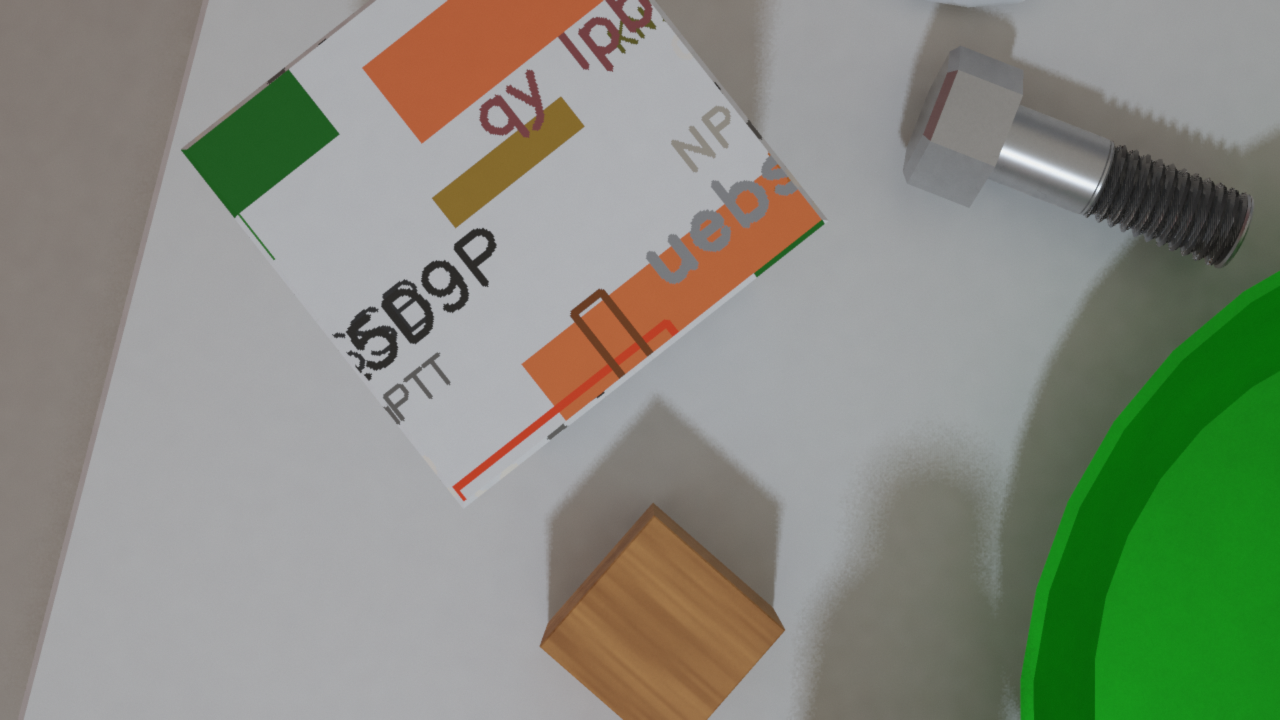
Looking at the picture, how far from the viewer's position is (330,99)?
0.273m

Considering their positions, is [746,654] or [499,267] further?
[746,654]

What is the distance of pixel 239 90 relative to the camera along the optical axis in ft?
1.530

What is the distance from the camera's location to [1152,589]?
1.515ft

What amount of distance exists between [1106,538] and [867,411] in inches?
2.59

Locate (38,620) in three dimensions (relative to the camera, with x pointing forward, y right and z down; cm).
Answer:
(134.6, -43.6, 18.9)

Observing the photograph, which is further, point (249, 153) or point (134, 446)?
point (134, 446)

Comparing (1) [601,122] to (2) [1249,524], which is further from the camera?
(2) [1249,524]

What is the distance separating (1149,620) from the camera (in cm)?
46.2

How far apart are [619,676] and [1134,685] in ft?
0.436

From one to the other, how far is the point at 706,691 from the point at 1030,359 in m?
0.120

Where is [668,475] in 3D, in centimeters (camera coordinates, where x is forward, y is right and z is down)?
(46.6, 0.7, 2.9)

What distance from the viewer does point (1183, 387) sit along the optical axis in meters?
0.433

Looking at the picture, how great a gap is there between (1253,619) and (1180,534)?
0.091ft

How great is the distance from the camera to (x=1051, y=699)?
0.432m

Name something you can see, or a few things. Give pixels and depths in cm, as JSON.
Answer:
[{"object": "block", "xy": [661, 626], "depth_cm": 42.6}]

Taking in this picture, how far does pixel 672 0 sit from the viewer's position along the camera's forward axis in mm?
466

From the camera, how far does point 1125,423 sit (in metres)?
0.421
